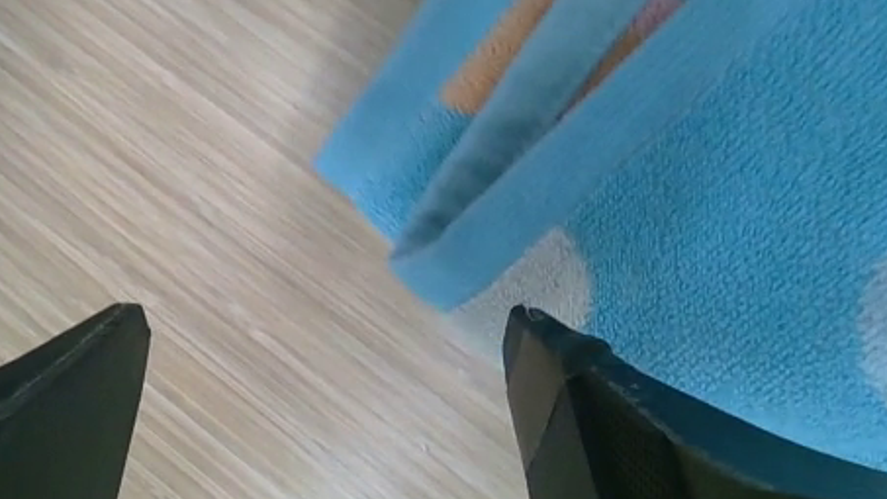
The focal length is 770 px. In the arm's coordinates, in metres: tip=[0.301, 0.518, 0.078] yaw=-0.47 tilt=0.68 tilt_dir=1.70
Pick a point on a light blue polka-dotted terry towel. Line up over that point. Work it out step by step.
Light blue polka-dotted terry towel: pixel (739, 212)
Where the gripper would land: (394, 251)
Gap right in the picture: about 0.072 m
Gap up in the picture: about 0.022 m
Picture right, in the arm's axes = (cos(yaw), sin(yaw)) = (cos(-0.47), sin(-0.47)) = (0.892, -0.453)
Picture up, in the arm's axes = (-sin(yaw), cos(yaw)) = (0.453, 0.892)
Move = gap right * picture right + gap up * picture up = 0.072 * (0.892, -0.453) + 0.022 * (0.453, 0.892) = (0.074, -0.013) m
New position = tip + move = (0.301, 0.518) + (0.074, -0.013) = (0.375, 0.505) m
Length of the move = sqrt(0.074^2 + (-0.013)^2) = 0.075 m
Lined up already (within 0.02 m)? 0.075 >= 0.02, so no
